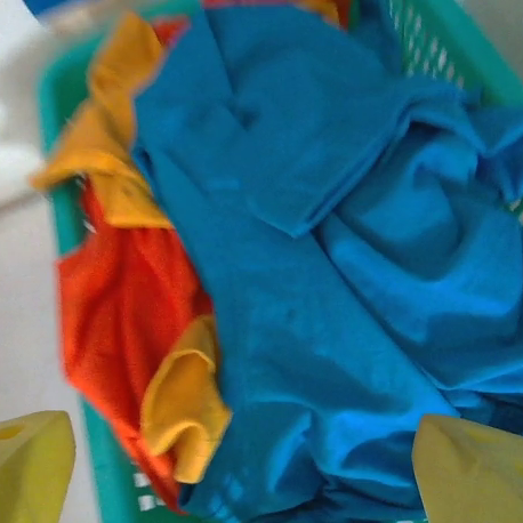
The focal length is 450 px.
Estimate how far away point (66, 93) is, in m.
0.302
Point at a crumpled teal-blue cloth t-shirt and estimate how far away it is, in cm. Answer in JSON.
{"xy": [355, 263], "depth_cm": 17.7}
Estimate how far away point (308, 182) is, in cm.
18.4
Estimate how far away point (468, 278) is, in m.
0.170
